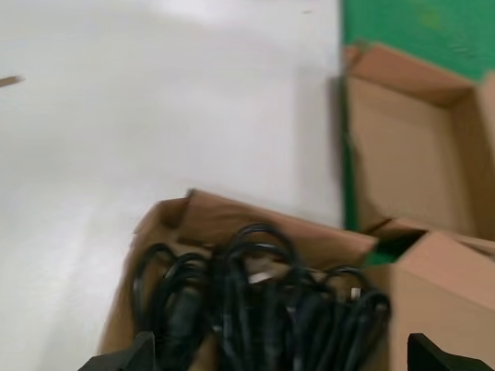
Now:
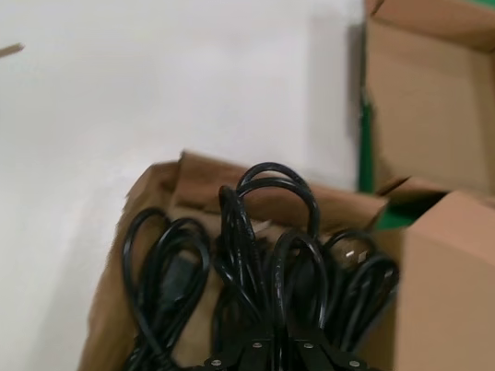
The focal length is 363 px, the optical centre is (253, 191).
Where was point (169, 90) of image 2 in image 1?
[167, 129]
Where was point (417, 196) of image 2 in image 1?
[400, 234]
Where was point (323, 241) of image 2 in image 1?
[318, 278]
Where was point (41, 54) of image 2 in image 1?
[39, 87]
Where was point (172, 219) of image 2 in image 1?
[177, 254]
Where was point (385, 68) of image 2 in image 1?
[363, 117]
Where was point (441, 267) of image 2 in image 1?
[422, 301]
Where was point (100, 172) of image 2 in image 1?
[100, 207]
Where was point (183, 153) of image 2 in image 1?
[192, 190]
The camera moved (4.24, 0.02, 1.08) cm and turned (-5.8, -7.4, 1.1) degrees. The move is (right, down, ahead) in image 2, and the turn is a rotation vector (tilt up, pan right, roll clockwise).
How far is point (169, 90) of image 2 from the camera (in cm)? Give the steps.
In image 1: (167, 129)
Lens distortion: small
With the camera's turn undone = (167, 129) rotated by (5.8, 7.4, -1.1) degrees = (212, 93)
Disparity in x = 212 - 169 = 43 px
Pixels from centre = 212 - 253 = -41 px
Depth = (focal length * move right - pixels from centre * move ahead) / disparity = (363 * 4.24 - (-41) * 1.08) / 43 = (1539.12 - (-44.28)) / 43 = 1583.4 / 43 = 36.8 cm
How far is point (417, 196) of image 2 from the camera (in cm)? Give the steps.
In image 1: (400, 234)
Lens distortion: small
With the camera's turn undone = (400, 234) rotated by (5.8, 7.4, -1.1) degrees = (457, 195)
Disparity in x = 457 - 417 = 40 px
Pixels from centre = 457 - 253 = 204 px
Depth = (focal length * move right - pixels from centre * move ahead) / disparity = (363 * 4.24 - 204 * 1.08) / 40 = (1539.12 - 220.32) / 40 = 1318.8 / 40 = 33.0 cm
